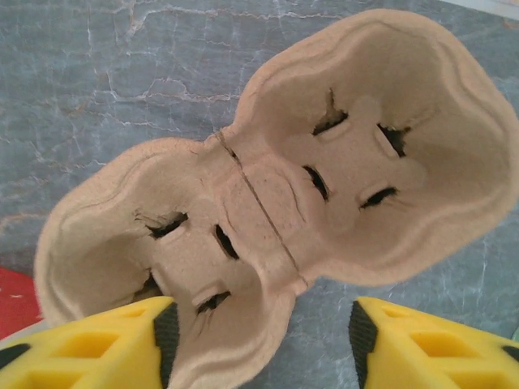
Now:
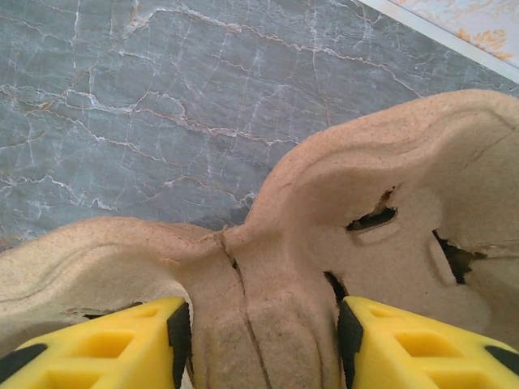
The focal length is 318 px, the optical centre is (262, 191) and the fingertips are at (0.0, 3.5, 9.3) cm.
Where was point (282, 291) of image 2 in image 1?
[263, 157]
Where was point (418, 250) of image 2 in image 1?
[368, 139]
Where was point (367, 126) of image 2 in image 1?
[299, 48]
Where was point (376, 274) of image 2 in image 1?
[340, 160]
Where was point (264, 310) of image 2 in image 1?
[253, 168]
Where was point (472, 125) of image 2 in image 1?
[370, 33]
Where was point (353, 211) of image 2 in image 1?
[311, 115]
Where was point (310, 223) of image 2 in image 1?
[286, 133]
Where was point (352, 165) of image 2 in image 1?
[294, 75]
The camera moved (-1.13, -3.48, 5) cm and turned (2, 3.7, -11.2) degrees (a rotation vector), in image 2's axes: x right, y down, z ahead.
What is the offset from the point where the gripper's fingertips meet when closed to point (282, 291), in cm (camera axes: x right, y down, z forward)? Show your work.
Match in image 1: (263, 157)
Lens distortion: small
Corrected for the turn = (263, 157) rotated by (-2, -3.7, 11.2) degrees = (248, 167)
Disparity in y = 167 - 291 = -124 px
Pixels from centre = 167 - 191 = -24 px
Depth = (focal length * move down - pixels from centre * move ahead) / disparity = (318 * (-3.48) - (-24) * 5) / (-124) = (-1106.64 - (-120)) / (-124) = -986.64 / (-124) = 8.0 cm
Right of the camera = (x - centre x) * depth / focal length = (282 - 262) * 8.0 / 318 = 0.5 cm
Down from the camera = (y - centre y) * depth / focal length = (291 - 191) * 8.0 / 318 = 2.5 cm
From the fingertips = (right, down, depth) - fingertips = (0.5, 2.5, 8.0) - (0.0, 3.5, 9.3) = (0.5, -1.0, -1.3) cm
Would the fingertips close on that exact spot? maybe
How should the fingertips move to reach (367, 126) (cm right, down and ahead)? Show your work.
Match in image 1: (299, 48)
Lens distortion: small
Corrected for the turn = (299, 48) rotated by (-2, -3.7, 11.2) degrees = (303, 70)
Disparity in x = 303 - 367 = -64 px
Pixels from centre = 303 - 262 = 41 px
Depth = (focal length * move right - pixels from centre * move ahead) / disparity = (318 * (-1.13) - 41 * 5) / (-64) = (-359.34 - 205) / (-64) = -564.34 / (-64) = 8.8 cm
Right of the camera = (x - centre x) * depth / focal length = (367 - 262) * 8.8 / 318 = 2.9 cm
Down from the camera = (y - centre y) * depth / focal length = (126 - 191) * 8.8 / 318 = -1.8 cm
From the fingertips = (right, down, depth) - fingertips = (2.9, -1.8, 8.8) - (0.0, 3.5, 9.3) = (2.9, -5.3, -0.5) cm
Would the fingertips close on that exact spot? no
